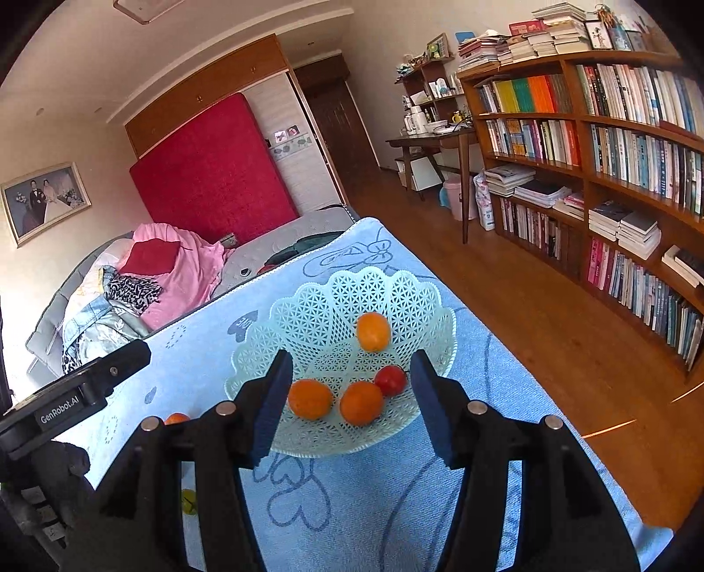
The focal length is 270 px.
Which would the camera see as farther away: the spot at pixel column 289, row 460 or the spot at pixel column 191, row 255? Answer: The spot at pixel column 191, row 255.
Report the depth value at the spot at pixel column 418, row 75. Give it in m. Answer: About 1.80 m.
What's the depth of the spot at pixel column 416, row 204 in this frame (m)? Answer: About 2.64 m.
